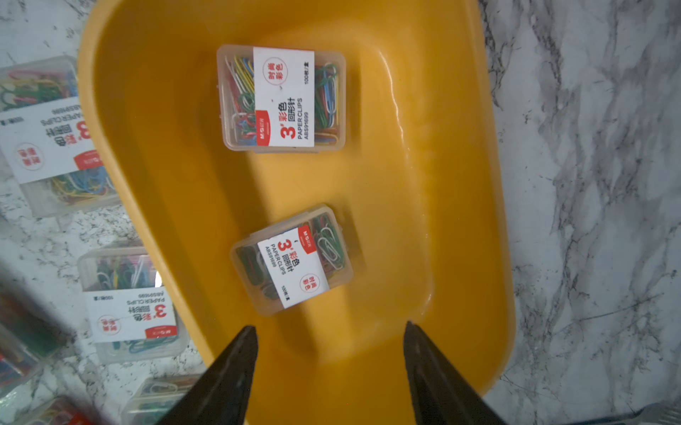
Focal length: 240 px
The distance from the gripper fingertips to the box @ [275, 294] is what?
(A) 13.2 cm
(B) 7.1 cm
B
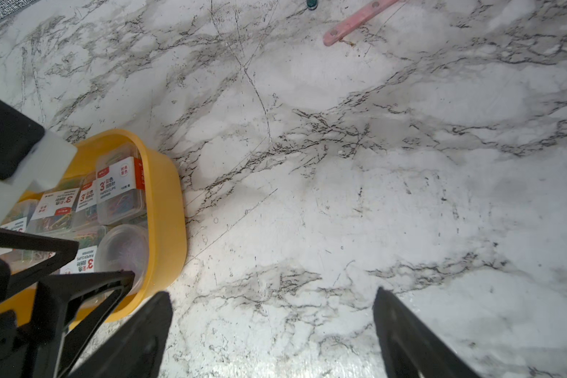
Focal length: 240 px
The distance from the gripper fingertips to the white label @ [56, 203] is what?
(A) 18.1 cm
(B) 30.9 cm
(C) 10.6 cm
B
